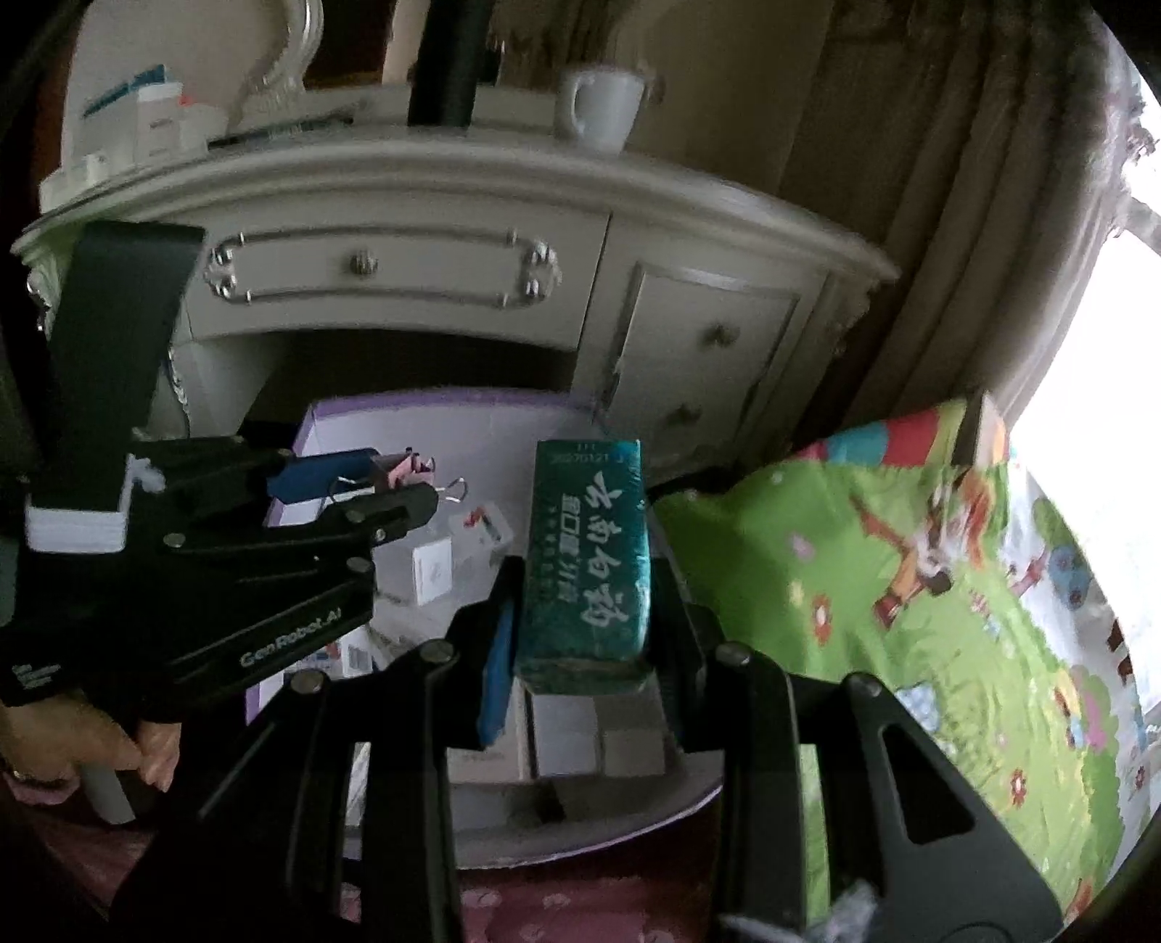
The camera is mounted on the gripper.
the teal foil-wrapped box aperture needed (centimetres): 3
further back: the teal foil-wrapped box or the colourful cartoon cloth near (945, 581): colourful cartoon cloth
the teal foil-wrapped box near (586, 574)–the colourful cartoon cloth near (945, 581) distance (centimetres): 41
